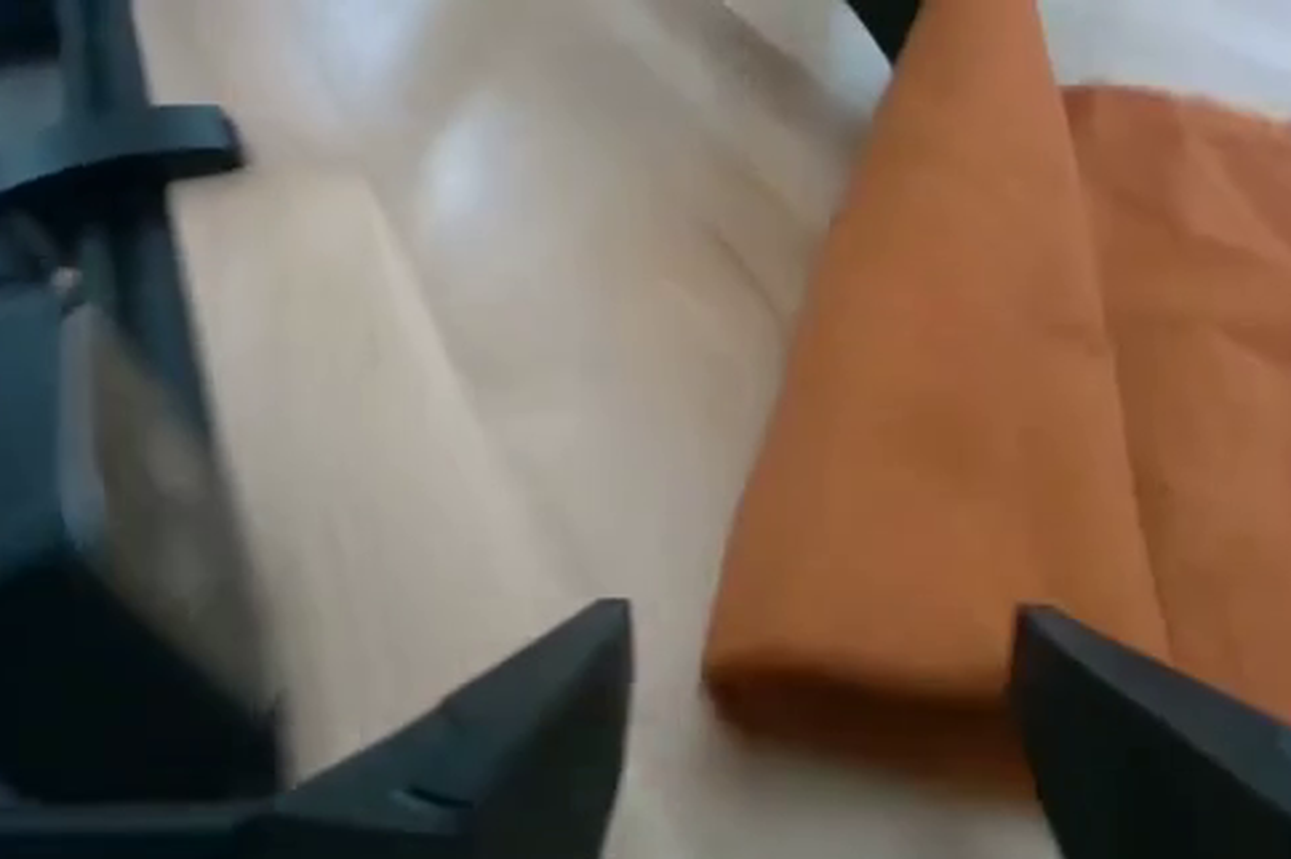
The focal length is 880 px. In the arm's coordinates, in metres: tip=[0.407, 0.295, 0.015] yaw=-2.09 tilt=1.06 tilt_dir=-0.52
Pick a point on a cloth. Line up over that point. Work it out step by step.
Cloth: pixel (1156, 262)
Spot straight below the gripper: (821, 703)
Error right in the image ≈ 0.088 m
Error up in the image ≈ 0.120 m
Image right, in the arm's axes = (cos(yaw), sin(yaw)) = (cos(-2.09), sin(-2.09)) = (-0.496, -0.868)
Image up, in the arm's axes = (-sin(yaw), cos(yaw)) = (0.868, -0.496)
Move = error right × image right + error up × image up = 0.088 × (-0.496, -0.868) + 0.120 × (0.868, -0.496) = (0.061, -0.136) m
Goal = tip + move = (0.407, 0.295) + (0.061, -0.136) = (0.468, 0.159) m
Distance to move = √(0.061² + (-0.136)²) = 0.149 m
Lined up to begin with (within 0.02 m)? 0.149 ≥ 0.02, so no
